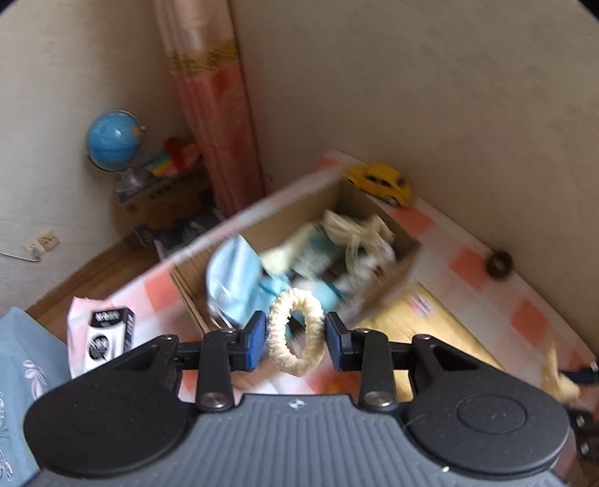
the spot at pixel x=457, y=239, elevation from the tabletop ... 0.00 m
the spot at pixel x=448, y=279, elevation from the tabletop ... 0.00 m
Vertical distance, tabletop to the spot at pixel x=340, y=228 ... 0.07 m
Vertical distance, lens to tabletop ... 0.28 m
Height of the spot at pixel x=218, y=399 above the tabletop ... 0.21 m
